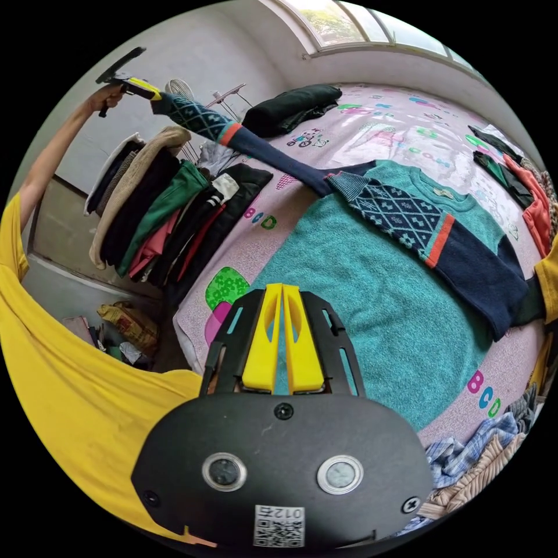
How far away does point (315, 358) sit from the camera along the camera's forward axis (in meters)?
0.067

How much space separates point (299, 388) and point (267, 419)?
0.020 metres

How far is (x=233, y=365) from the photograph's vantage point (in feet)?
0.206

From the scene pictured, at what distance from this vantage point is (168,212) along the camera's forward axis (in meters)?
0.237

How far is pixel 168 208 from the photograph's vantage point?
23.3cm

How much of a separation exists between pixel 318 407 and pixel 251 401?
0.022 meters

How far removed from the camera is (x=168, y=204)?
0.759ft

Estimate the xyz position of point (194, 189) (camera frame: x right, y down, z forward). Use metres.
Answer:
(-0.153, -0.172, 0.242)

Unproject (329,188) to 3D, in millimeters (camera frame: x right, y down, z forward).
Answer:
(98, -184, 271)

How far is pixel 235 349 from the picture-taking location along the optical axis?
0.070 m

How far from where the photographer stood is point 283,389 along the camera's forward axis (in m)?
0.195

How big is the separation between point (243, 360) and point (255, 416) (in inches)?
1.06

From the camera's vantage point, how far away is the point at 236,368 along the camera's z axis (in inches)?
2.43

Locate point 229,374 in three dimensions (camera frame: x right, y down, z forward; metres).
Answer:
(-0.020, 0.037, 0.060)

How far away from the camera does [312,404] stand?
4.5cm
